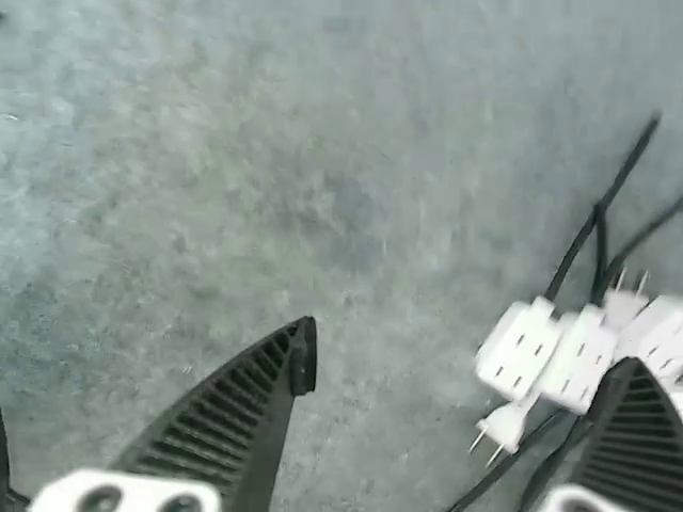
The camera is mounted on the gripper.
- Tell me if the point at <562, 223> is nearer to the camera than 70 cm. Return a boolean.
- True
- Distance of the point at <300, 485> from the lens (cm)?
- About 28 cm.
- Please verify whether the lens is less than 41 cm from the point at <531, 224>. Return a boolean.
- True
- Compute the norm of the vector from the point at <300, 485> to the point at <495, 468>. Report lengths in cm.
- Roughly 12 cm.
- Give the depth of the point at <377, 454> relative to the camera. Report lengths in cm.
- About 28 cm.
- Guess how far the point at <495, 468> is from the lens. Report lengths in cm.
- 29 cm from the camera.
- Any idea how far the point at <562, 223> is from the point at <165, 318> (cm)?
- About 23 cm, straight-line.
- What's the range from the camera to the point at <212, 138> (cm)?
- Roughly 27 cm.
